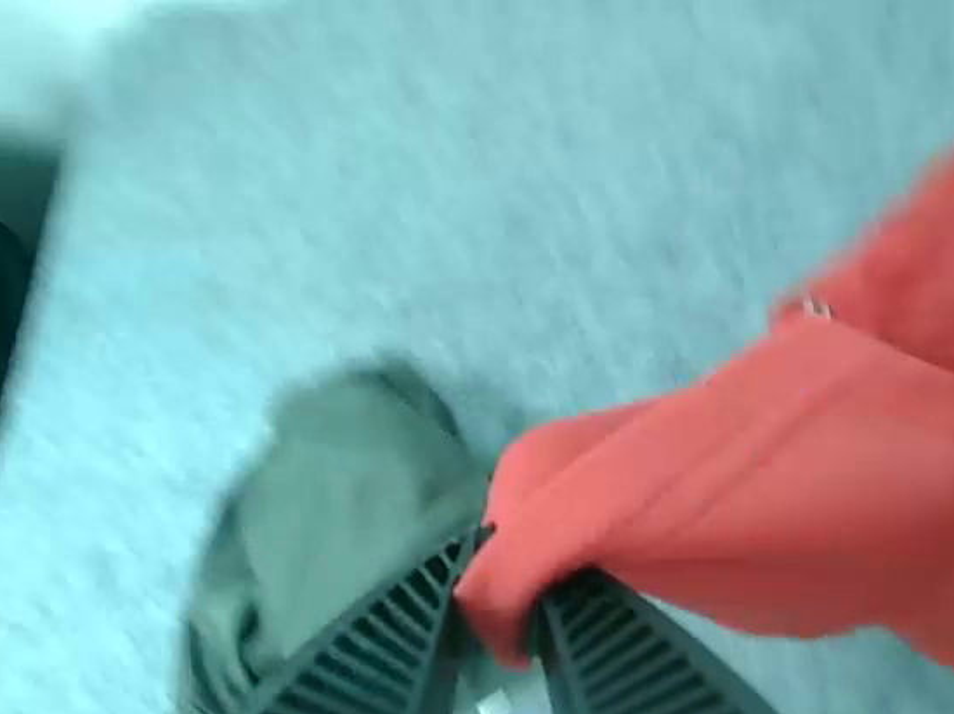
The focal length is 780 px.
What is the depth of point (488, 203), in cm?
39.3
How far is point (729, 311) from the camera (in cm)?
33.5
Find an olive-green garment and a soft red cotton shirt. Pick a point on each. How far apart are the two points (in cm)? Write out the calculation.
Olive-green garment: at (366, 477), depth ≈ 27.8 cm
Soft red cotton shirt: at (706, 486), depth ≈ 12.2 cm
Offset across the image ≈ 9.0 cm
Depth offset = 27.8 - 12.2 = 15.6 cm
Distance = √(offset across the image² + depth offset²) = √(9.0² + 15.6²) = 18.0 cm
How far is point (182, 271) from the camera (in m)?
0.449
